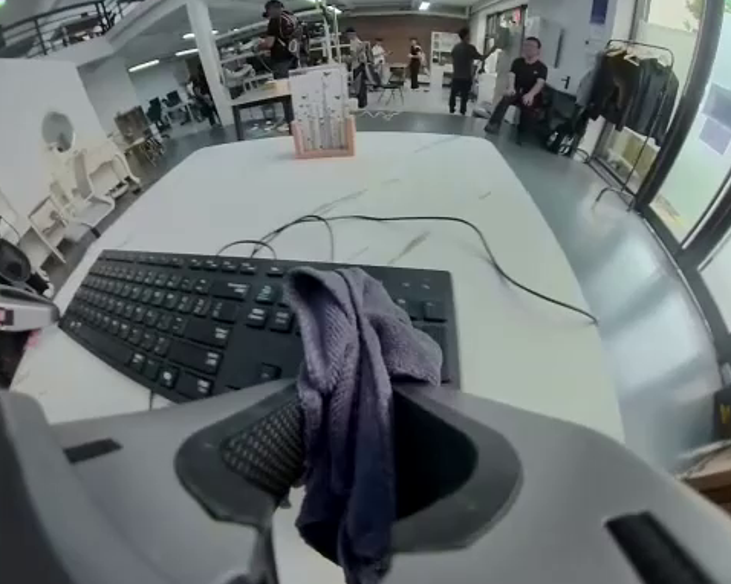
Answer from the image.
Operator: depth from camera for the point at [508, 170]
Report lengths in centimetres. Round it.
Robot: roughly 31 cm
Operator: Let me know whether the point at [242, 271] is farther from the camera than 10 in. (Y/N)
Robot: N
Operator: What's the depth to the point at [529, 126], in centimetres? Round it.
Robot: roughly 210 cm
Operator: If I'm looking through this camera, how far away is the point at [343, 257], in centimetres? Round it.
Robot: roughly 21 cm
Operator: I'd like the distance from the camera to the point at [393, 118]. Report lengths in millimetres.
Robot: roughly 2768 mm
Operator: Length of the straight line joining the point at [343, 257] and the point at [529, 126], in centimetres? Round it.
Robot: roughly 344 cm
